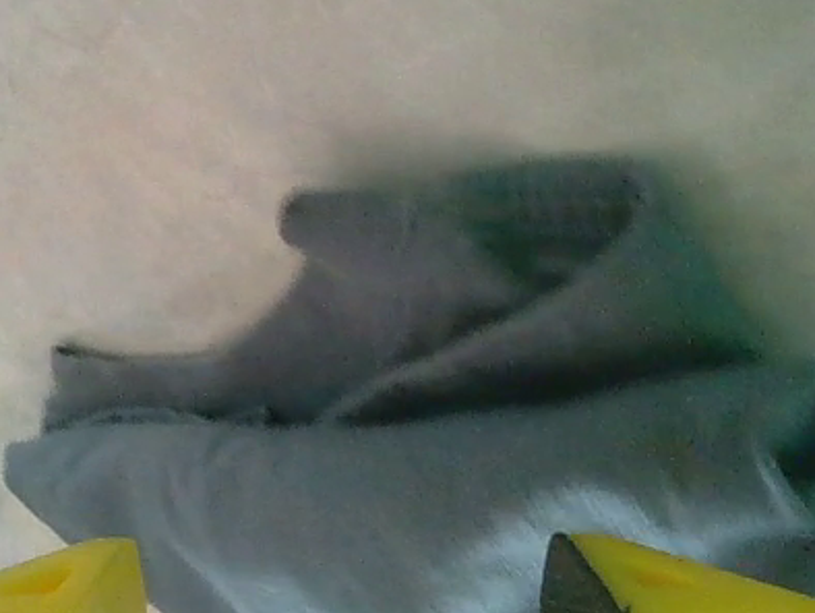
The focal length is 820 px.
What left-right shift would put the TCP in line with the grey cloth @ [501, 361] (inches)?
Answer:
right: 1.1 inches
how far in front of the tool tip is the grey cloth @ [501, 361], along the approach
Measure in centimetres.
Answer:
approx. 4.7 centimetres
